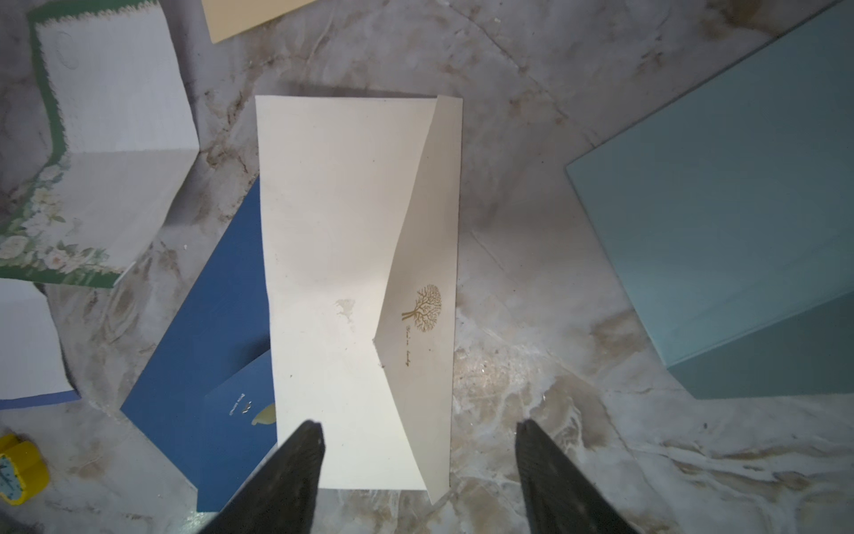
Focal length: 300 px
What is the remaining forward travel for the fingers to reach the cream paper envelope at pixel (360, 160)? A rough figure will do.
Roughly 11 cm.
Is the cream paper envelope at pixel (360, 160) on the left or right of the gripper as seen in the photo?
Left.
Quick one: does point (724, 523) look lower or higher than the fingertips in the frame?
Lower.
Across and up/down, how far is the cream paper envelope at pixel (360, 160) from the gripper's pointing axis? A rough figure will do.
Left by 3 cm, then up by 6 cm.
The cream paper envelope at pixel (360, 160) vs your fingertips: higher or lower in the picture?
Higher.
